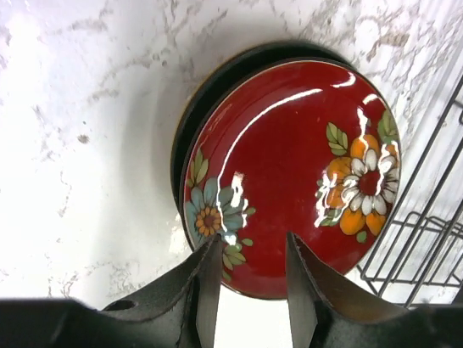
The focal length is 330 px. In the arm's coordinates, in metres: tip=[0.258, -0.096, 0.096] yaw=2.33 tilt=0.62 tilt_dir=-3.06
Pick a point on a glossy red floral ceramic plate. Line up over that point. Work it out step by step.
Glossy red floral ceramic plate: pixel (296, 153)
Going straight down, the gripper lands at: (214, 197)
Gap right in the picture ≈ 0.058 m
Gap up in the picture ≈ 0.018 m
Picture right, in the arm's axes = (cos(yaw), sin(yaw)) = (cos(2.33), sin(2.33)) = (-0.688, 0.725)
Picture up, in the arm's axes = (-sin(yaw), cos(yaw)) = (-0.725, -0.688)
Move = gap right × picture right + gap up × picture up = 0.058 × (-0.688, 0.725) + 0.018 × (-0.725, -0.688) = (-0.053, 0.030) m
Target = tip + move = (0.258, -0.096) + (-0.053, 0.030) = (0.205, -0.066) m
Distance to move = √((-0.053)² + 0.030²) = 0.061 m
Lined up already (within 0.02 m)? 0.061 ≥ 0.02, so no
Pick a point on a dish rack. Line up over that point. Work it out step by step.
Dish rack: pixel (443, 250)
Going straight down, the gripper lands at: (214, 197)
Gap right in the picture ≈ 0.281 m
Gap up in the picture ≈ -0.133 m
Picture right, in the arm's axes = (cos(yaw), sin(yaw)) = (cos(2.33), sin(2.33)) = (-0.688, 0.725)
Picture up, in the arm's axes = (-sin(yaw), cos(yaw)) = (-0.725, -0.688)
Move = gap right × picture right + gap up × picture up = 0.281 × (-0.688, 0.725) + (-0.133) × (-0.725, -0.688) = (-0.097, 0.295) m
Target = tip + move = (0.258, -0.096) + (-0.097, 0.295) = (0.161, 0.199) m
Distance to move = √((-0.097)² + 0.295²) = 0.311 m
Lined up already (within 0.02 m)? 0.311 ≥ 0.02, so no
